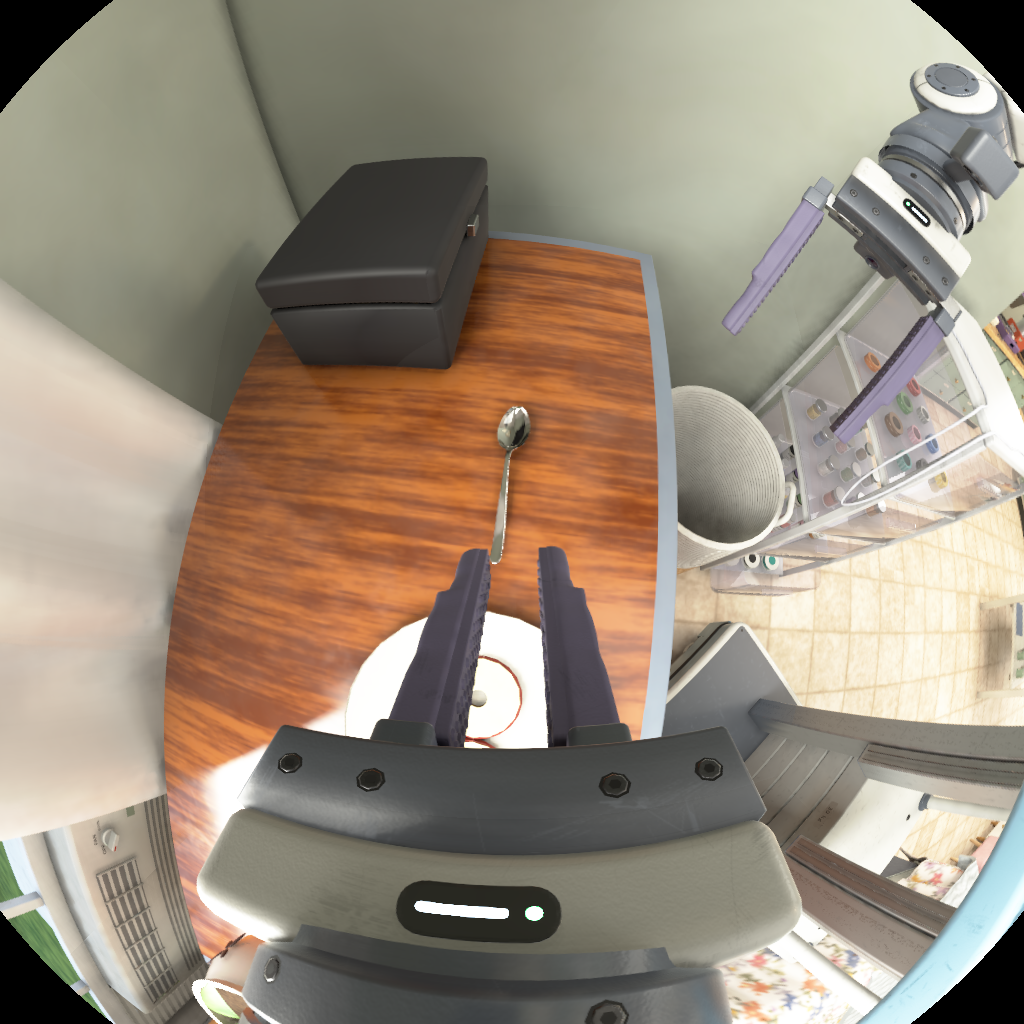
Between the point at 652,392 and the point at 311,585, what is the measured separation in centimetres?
36.3

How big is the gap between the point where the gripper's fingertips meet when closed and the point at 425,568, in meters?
0.155

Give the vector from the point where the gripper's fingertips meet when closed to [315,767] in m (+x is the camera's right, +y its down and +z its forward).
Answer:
(-0.033, 0.019, -0.118)

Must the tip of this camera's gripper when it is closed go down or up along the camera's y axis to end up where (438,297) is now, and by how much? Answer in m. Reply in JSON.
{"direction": "up", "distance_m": 0.190}

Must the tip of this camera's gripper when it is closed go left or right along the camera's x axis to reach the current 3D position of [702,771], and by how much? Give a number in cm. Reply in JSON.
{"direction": "right", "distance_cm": 2.8}

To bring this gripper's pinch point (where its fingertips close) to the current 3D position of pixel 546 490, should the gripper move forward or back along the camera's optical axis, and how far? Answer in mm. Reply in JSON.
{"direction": "forward", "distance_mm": 159}

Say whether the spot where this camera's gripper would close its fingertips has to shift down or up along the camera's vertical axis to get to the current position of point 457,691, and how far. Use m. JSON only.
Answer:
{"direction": "down", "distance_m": 0.018}

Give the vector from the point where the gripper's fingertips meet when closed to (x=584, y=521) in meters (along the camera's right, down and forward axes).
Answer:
(0.059, -0.015, 0.152)

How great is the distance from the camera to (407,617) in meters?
0.292

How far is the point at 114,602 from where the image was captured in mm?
215

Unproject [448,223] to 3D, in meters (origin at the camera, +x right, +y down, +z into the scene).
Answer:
(-0.053, -0.240, 0.261)

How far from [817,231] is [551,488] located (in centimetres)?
67.2

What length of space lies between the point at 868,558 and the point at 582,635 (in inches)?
71.91

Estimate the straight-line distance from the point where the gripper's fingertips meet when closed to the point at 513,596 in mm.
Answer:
140

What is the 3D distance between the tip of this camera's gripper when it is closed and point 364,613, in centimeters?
18.2

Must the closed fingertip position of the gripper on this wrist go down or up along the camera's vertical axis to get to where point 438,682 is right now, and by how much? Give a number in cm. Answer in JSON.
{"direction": "down", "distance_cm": 1.7}

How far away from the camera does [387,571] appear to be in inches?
11.87

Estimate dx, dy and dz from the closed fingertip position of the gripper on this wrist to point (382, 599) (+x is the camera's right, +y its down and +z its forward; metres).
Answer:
(-0.104, 0.047, 0.128)

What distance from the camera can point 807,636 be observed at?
1.066 meters

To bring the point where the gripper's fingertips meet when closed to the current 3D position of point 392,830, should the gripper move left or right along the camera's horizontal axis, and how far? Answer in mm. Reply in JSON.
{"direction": "left", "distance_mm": 17}
